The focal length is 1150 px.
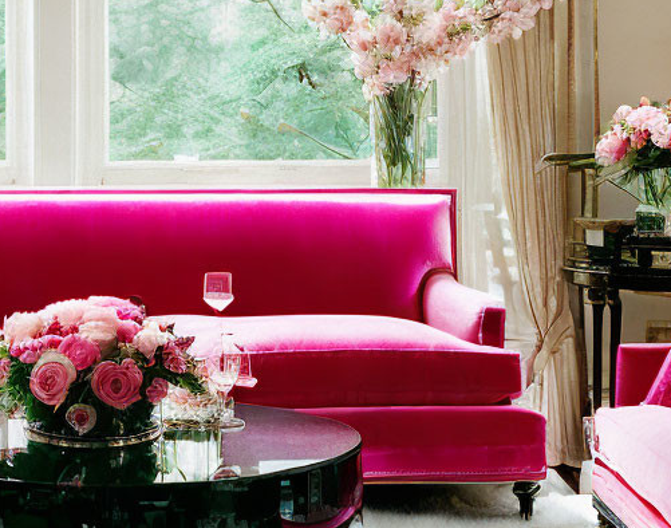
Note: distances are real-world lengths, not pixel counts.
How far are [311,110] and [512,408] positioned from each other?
5.35 ft

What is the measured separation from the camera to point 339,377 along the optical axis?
3055mm

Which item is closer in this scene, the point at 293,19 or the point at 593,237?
the point at 593,237

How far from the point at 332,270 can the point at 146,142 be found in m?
1.03

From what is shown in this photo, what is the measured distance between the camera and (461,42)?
368 centimetres

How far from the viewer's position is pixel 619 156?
143 inches

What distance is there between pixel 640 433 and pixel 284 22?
2411mm

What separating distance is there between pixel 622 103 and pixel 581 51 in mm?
246

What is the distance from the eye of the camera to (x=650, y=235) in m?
3.57

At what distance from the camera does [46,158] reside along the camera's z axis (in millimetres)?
4166

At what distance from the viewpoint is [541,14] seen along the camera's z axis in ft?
13.5

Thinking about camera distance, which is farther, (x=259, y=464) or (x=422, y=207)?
(x=422, y=207)

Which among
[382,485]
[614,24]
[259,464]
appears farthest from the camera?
[614,24]

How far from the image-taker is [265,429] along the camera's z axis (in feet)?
8.26

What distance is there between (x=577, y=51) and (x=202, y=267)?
1604 millimetres

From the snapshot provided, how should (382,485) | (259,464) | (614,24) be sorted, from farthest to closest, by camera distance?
1. (614,24)
2. (382,485)
3. (259,464)

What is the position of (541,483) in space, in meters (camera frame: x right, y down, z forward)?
(0.61, 0.65, 3.48)

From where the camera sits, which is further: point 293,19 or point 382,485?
point 293,19

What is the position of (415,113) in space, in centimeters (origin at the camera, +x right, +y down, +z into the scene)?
(27, -51, 384)

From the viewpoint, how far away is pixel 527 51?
4.07 metres

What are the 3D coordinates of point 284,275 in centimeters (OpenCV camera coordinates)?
(-16, 4, 369)

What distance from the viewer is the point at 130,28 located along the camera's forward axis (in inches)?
167

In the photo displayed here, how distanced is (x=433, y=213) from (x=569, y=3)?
3.30ft
